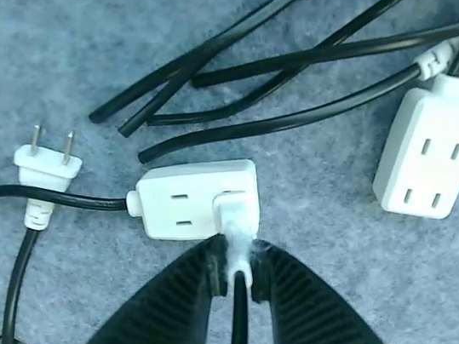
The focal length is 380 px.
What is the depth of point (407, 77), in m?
0.156
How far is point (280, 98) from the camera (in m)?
0.165
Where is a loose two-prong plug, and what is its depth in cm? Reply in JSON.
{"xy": [45, 166], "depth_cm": 16.6}
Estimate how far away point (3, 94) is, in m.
0.166
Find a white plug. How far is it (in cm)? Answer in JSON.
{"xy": [236, 205], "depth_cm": 15.1}
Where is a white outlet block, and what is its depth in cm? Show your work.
Location: (177, 203)
Opposite edges: (127, 204), (258, 197)
Size in the image = √((258 − 127)² + (204 − 197)²) = 131 px
Physical size ≈ 5.8 cm
Distance from the camera = focal length × physical size / size in the image = 380 × 5.8 / 131 = 16.8 cm
